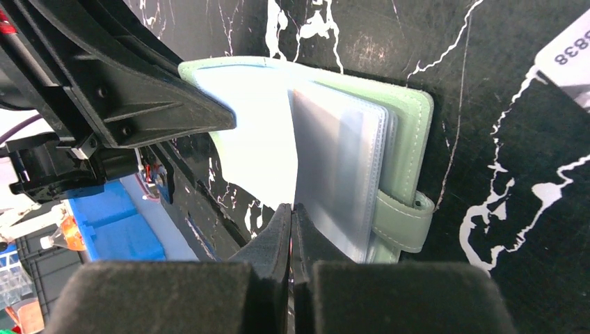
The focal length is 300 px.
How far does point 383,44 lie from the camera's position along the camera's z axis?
0.389 ft

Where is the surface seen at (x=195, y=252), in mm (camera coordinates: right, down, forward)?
(-137, 113, 415)

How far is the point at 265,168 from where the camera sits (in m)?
0.194

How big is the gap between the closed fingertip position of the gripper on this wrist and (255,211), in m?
0.102

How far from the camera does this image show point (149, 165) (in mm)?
445

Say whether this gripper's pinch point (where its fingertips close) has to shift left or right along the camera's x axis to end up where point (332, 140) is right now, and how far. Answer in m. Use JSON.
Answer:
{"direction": "right", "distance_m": 0.019}

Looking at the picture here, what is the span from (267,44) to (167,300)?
0.537 feet

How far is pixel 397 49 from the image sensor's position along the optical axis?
115 mm

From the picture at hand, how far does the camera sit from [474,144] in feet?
0.342

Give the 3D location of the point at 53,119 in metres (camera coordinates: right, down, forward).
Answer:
(-0.141, -0.030, 0.174)

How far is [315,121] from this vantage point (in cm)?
14.6

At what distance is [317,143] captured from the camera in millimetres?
149

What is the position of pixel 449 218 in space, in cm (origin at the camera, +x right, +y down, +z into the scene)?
(6.1, 2.0, 12.0)

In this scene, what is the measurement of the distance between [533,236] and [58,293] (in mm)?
2801

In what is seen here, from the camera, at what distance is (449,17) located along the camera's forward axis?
0.322ft

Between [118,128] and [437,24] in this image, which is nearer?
[437,24]

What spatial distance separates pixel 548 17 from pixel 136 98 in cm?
20.0

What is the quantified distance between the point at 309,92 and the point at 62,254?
2952mm

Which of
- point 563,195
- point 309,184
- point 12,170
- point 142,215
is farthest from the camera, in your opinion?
point 142,215

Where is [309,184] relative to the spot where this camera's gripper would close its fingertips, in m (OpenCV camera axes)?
(0.009, -0.012, 0.014)

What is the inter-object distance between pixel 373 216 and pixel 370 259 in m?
0.028

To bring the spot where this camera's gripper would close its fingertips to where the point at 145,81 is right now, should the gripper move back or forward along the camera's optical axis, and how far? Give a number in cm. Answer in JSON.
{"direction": "forward", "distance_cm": 2.4}

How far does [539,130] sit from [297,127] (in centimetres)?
10.1

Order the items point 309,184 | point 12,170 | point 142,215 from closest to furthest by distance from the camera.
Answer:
point 309,184 → point 12,170 → point 142,215

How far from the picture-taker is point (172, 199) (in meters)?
0.425

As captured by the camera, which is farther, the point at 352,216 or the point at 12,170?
the point at 12,170

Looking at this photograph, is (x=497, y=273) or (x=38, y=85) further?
(x=38, y=85)
